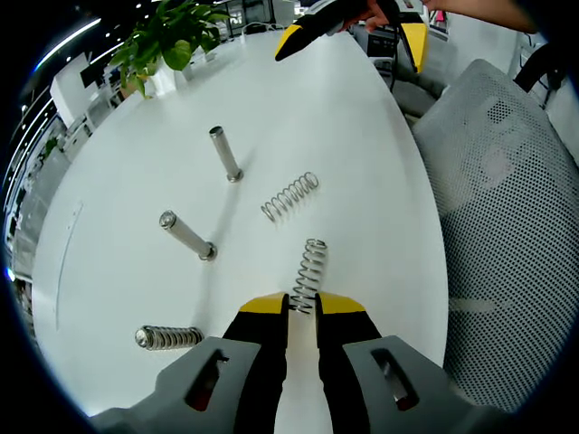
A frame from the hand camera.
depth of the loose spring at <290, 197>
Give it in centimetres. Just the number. 16.7
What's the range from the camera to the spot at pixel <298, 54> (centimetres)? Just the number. 44.1
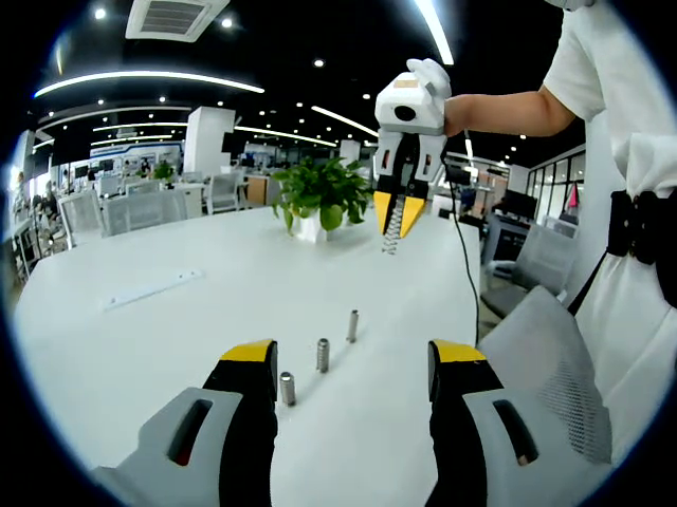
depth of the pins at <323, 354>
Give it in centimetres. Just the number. 26.2
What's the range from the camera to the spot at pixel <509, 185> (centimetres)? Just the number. 491.7
